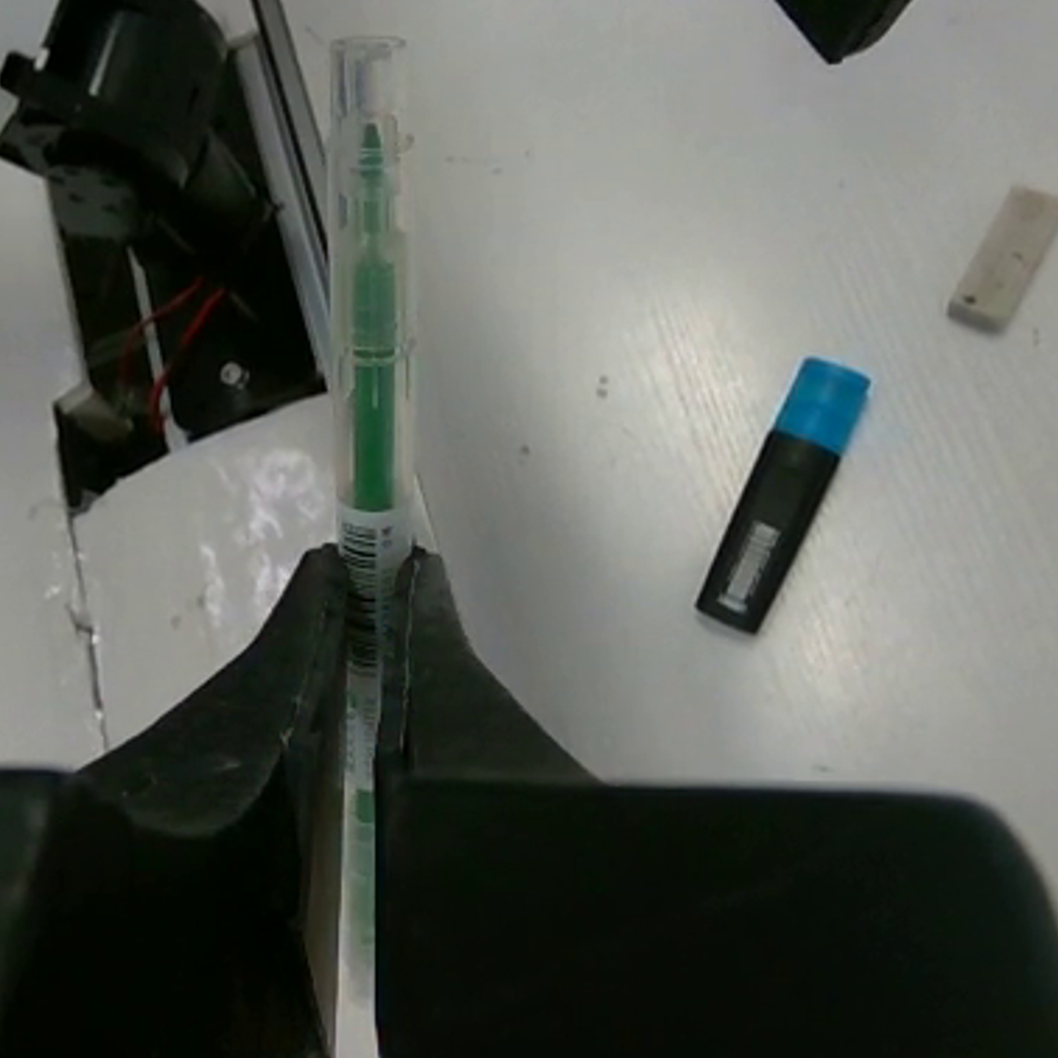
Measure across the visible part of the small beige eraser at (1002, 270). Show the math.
Actual size ≈ 5.8 cm
Endpoints: (972, 326), (1044, 193)
Apparent size = √((1044 - 972)² + (326 - 193)²) = 151 px
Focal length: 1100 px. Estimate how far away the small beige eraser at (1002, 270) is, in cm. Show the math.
Distance = focal length · actual size / apparent size = 1100 · 5.8 / 151 = 42.3 cm
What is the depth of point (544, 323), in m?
0.461
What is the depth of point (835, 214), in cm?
43.9
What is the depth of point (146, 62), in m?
0.395
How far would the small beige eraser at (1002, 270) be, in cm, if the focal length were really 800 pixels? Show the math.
Distance = focal length · actual size / apparent size = 800 · 5.8 / 151 = 30.7 cm
